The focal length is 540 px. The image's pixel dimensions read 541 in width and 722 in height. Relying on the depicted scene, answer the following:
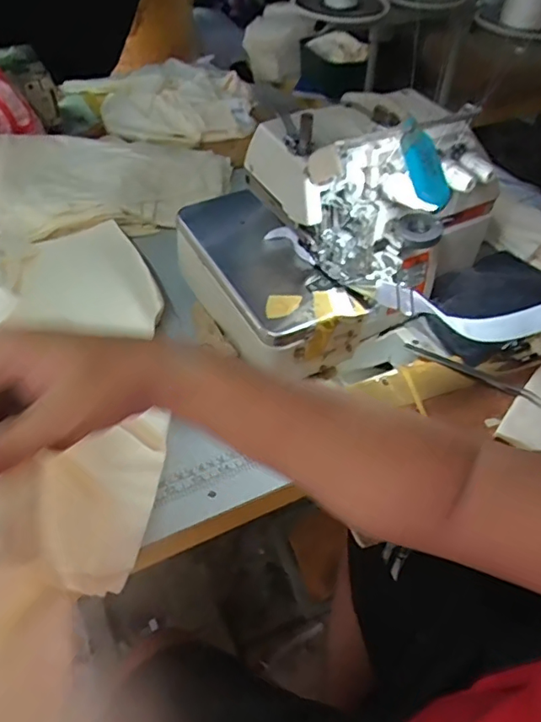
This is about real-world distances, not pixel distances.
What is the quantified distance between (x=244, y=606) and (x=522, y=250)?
31.75 inches

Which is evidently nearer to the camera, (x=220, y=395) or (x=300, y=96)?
(x=220, y=395)

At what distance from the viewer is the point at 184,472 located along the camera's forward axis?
1.582 feet

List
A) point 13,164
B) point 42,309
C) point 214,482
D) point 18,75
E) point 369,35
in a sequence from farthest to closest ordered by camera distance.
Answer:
1. point 369,35
2. point 18,75
3. point 13,164
4. point 42,309
5. point 214,482

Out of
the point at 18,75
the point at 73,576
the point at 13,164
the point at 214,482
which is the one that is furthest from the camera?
the point at 18,75

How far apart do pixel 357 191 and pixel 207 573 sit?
813 mm

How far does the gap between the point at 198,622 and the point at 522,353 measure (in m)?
0.784

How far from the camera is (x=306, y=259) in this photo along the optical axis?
54.2cm

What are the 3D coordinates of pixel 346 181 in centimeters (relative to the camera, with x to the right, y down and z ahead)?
(6.9, -16.2, 48.6)

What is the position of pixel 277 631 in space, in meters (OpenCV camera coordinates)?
(0.014, 0.527, 1.049)

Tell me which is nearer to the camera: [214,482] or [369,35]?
[214,482]

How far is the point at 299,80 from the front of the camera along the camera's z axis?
115.8 centimetres

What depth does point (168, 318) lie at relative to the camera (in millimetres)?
624

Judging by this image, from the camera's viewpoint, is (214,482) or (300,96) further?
(300,96)

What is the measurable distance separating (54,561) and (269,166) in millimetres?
388

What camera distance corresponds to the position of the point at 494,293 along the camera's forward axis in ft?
1.996

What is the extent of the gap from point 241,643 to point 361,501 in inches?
31.89

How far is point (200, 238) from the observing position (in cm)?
56.1

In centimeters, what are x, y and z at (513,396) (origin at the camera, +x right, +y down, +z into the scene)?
(24.9, 3.6, 55.2)

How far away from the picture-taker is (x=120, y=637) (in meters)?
1.004

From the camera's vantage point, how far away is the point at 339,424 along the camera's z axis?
34.7 cm

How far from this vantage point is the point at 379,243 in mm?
543

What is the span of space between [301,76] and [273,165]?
0.797m
